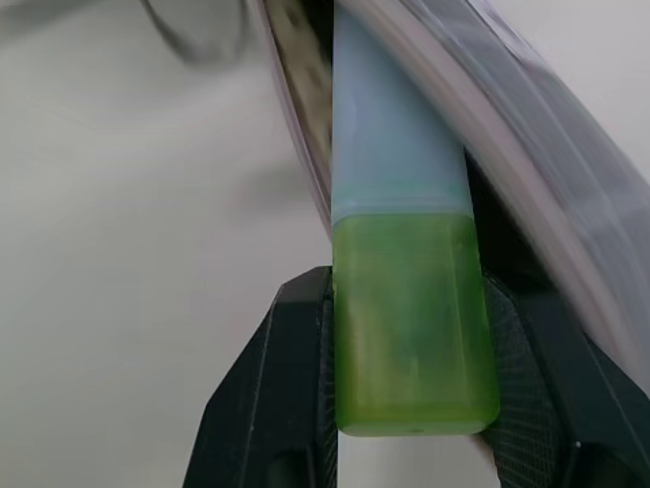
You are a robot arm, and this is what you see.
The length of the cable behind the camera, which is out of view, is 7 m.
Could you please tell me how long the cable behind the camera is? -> It is 7 m long.
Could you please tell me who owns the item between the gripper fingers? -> I'm sorry, but I can't tell who owns it from the photo.
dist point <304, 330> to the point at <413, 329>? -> The point at <413, 329> lies at a distance from point <304, 330> of about 0.7 in.
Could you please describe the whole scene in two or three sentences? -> Two dark gripper fingers are on either side of an item with a pale blue, translucent body and a green end. The item extends from the opening of what looks like a pouch or bag with a clear plastic side. The background is a plain, whitish surface.
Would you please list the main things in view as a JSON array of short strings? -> ["pale blue item with a green end", "dark gripper fingers", "pouch-like object with a clear plastic side", "whitish surface"]
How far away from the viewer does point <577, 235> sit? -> The distance between the camera and point <577, 235> comes out to 3.1 in.
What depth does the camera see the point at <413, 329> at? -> The distance between the camera and the point at <413, 329> comes out to 3.2 in.
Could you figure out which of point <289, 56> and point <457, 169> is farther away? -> In this photo, of point <289, 56> and point <457, 169>, the more distant one is point <289, 56>.
